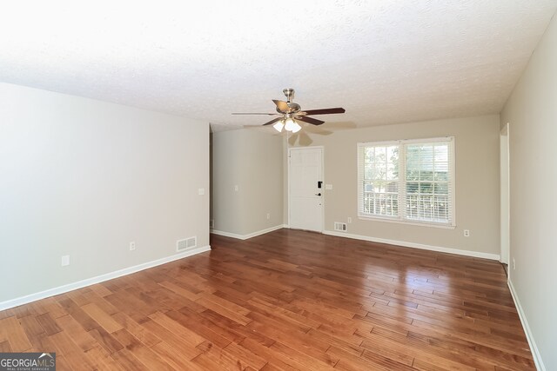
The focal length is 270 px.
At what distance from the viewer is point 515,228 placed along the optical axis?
9.88ft

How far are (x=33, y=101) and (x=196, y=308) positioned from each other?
300cm

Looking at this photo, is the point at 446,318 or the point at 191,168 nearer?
the point at 446,318

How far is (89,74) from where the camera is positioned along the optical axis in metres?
2.64

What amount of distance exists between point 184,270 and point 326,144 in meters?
4.05

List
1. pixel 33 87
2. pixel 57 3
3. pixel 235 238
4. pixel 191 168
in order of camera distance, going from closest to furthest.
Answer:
1. pixel 57 3
2. pixel 33 87
3. pixel 191 168
4. pixel 235 238

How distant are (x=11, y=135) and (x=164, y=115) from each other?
183 centimetres

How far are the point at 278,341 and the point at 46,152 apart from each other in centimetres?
335

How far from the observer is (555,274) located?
168cm

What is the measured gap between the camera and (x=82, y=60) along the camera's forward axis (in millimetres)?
2326

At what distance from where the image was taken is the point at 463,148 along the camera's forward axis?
15.3 ft

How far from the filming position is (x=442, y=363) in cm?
202

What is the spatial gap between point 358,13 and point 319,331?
8.39 feet

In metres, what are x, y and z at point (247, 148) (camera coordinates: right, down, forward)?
(-0.68, -0.82, 5.83)

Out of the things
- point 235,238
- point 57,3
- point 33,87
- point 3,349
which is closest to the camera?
point 57,3

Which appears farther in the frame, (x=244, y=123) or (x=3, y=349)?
(x=244, y=123)

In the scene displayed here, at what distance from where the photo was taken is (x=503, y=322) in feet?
8.42

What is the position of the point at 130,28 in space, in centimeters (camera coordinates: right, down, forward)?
(-101, -108, 182)

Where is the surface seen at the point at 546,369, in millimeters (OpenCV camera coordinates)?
(1815, 1247, 1794)

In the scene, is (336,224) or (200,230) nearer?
(200,230)

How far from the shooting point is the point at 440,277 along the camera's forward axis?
146 inches

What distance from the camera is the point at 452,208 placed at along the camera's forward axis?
480 cm

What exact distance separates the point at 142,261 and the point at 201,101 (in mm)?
2583
